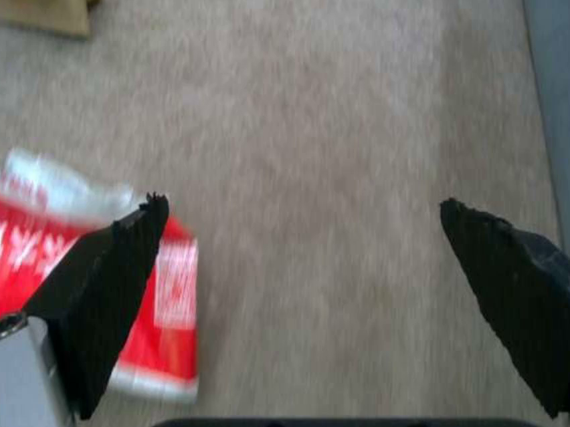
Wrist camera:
Operator: Tell me which of the spot at pixel (490, 81) and the spot at pixel (233, 28) sits nearer to the lens.
Robot: the spot at pixel (233, 28)
Operator: Could you work out the distance between the spot at pixel (490, 81) and the spot at pixel (288, 254) (cm)? No need to be exact.
Robot: 33 cm
Operator: Give me the depth of the spot at pixel (27, 62). Measure in cm. No need to be exact.
Robot: 27 cm
Operator: Give me the range from the camera to the spot at pixel (281, 113). Measure in cm. No need to be exact.
Robot: 31 cm
Operator: Looking at this photo, what's the depth of the spot at pixel (259, 226) (cm)? No need to be exact.
Robot: 26 cm
